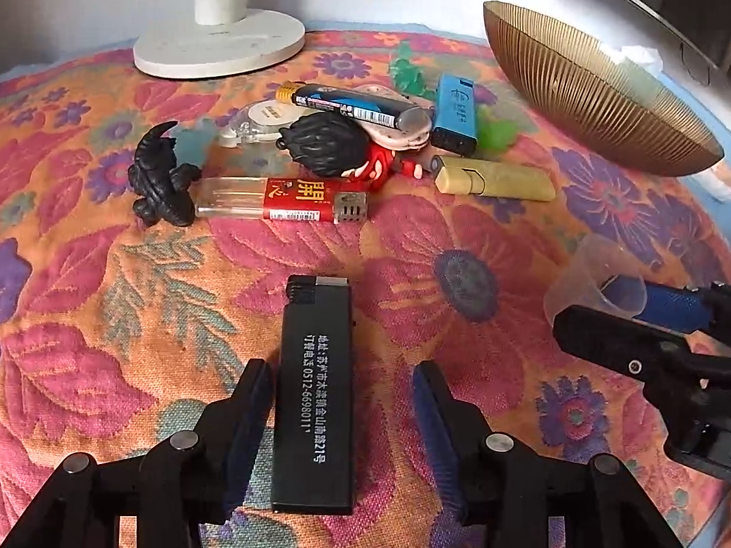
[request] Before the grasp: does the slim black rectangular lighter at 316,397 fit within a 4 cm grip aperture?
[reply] Yes.
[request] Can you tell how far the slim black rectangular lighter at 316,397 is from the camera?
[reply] 0.107 m.
